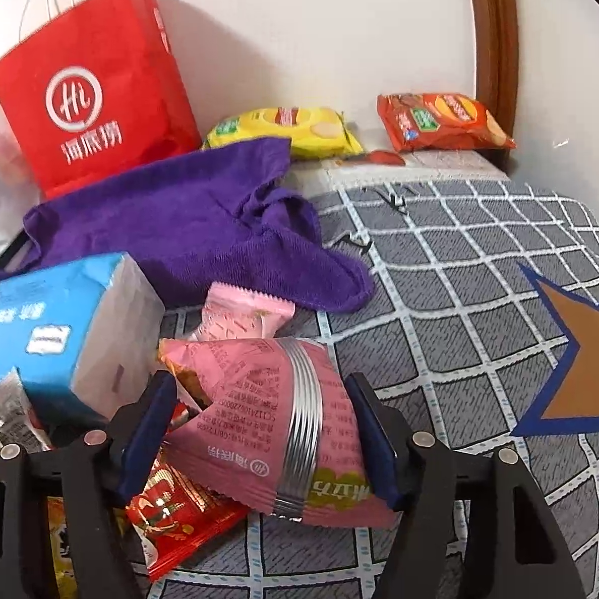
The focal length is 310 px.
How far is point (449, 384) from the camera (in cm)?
12.2
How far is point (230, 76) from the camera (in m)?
0.351
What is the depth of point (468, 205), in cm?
21.6
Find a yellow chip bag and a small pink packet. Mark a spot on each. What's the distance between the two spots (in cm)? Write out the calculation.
Yellow chip bag: at (319, 134), depth ≈ 31.6 cm
Small pink packet: at (232, 311), depth ≈ 16.6 cm
Offset in the image plane ≈ 21.0 cm
Depth offset = 31.6 - 16.6 = 15.0 cm
Straight-line distance = √(offset in the image plane² + depth offset²) = √(21.0² + 15.0²) = 25.8 cm
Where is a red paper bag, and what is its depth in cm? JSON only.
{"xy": [92, 96], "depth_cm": 26.6}
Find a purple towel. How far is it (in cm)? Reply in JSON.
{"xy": [198, 218], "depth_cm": 26.7}
